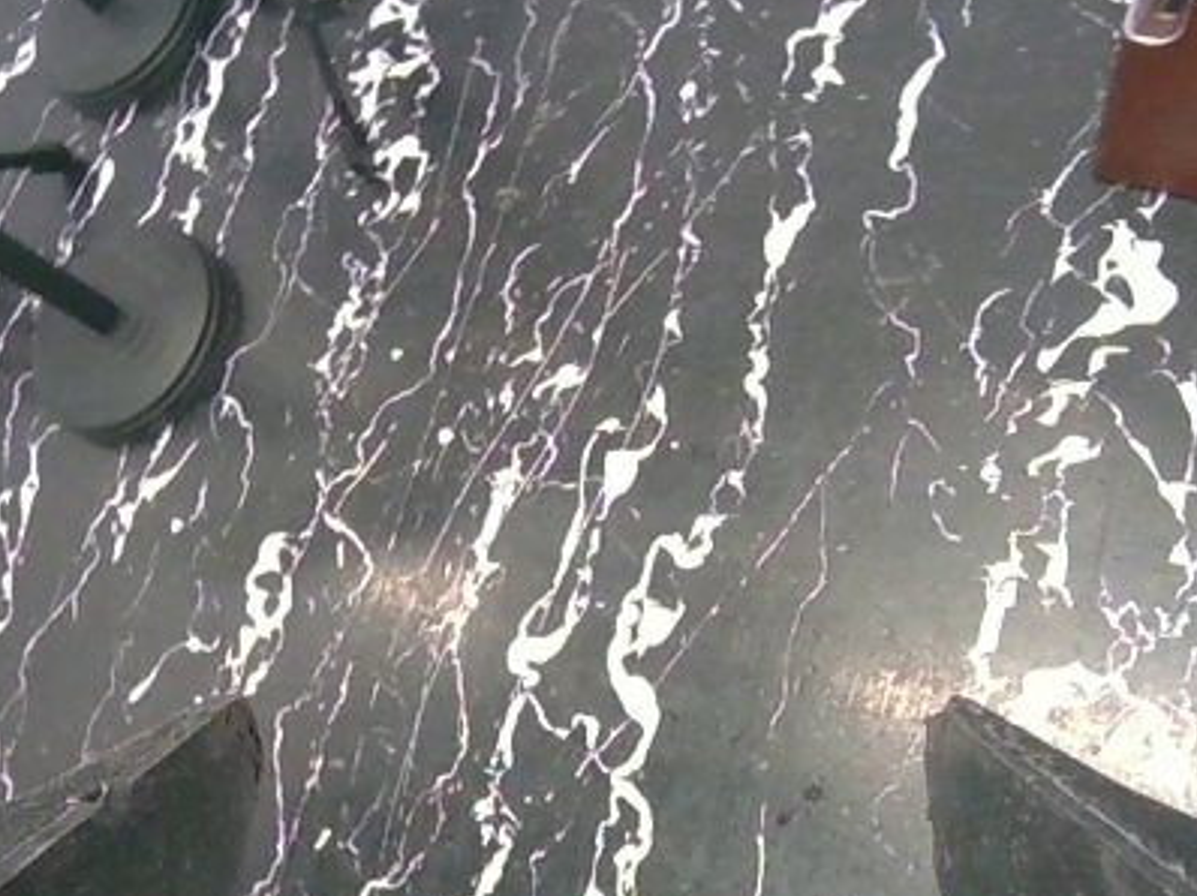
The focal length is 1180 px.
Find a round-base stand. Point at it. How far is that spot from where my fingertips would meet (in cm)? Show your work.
Where the fingertips would meet: pixel (585, 725), depth ≈ 14.9 cm
Round-base stand: pixel (118, 389), depth ≈ 54.1 cm
Ahead = object depth − fingertip depth = 54.1 − 14.9 = 39.2 cm
Right of the fingertips ≈ -21.8 cm
Down from the fingertips ≈ -10.2 cm
Total distance = √(ahead² + right² + down²) = √(39.2² + (-21.8)² + (-10.2)²) = 46.0 cm
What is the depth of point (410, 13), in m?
0.556
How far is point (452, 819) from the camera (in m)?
0.434
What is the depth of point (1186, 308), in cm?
38.5
